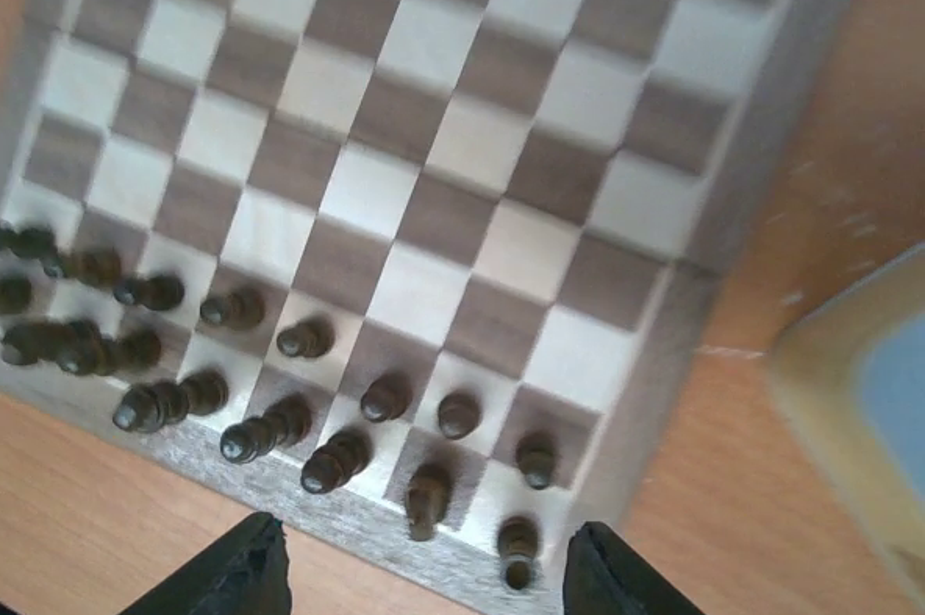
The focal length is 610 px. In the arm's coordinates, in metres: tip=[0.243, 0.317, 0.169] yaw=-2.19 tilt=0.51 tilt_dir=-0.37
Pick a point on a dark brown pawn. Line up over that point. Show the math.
Dark brown pawn: pixel (430, 487)
Spot straight below the gripper: (483, 428)
Error right in the image ≈ -0.018 m
Error up in the image ≈ -0.019 m
Image right, in the arm's axes = (cos(yaw), sin(yaw)) = (cos(-2.19), sin(-2.19)) = (-0.580, -0.814)
Image up, in the arm's axes = (-sin(yaw), cos(yaw)) = (0.814, -0.580)
Move = error right × image right + error up × image up = -0.018 × (-0.580, -0.814) + (-0.019) × (0.814, -0.580) = (-0.005, 0.026) m
New position = tip + move = (0.243, 0.317) + (-0.005, 0.026) = (0.238, 0.343) m
Length of the move = √((-0.005)² + 0.026²) = 0.026 m
Already lined up (within 0.02 m)? 0.026 ≥ 0.02, so no
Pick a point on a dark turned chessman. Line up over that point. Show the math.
Dark turned chessman: pixel (7, 295)
Spot straight below the gripper: (483, 428)
Error right in the image ≈ -0.183 m
Error up in the image ≈ 0.051 m
Image right, in the arm's axes = (cos(yaw), sin(yaw)) = (cos(-2.19), sin(-2.19)) = (-0.580, -0.814)
Image up, in the arm's axes = (-sin(yaw), cos(yaw)) = (0.814, -0.580)
Move = error right × image right + error up × image up = -0.183 × (-0.580, -0.814) + 0.051 × (0.814, -0.580) = (0.148, 0.119) m
New position = tip + move = (0.243, 0.317) + (0.148, 0.119) = (0.391, 0.436) m
Length of the move = √(0.148² + 0.119²) = 0.190 m
Already lined up (within 0.02 m)? 0.190 ≥ 0.02, so no
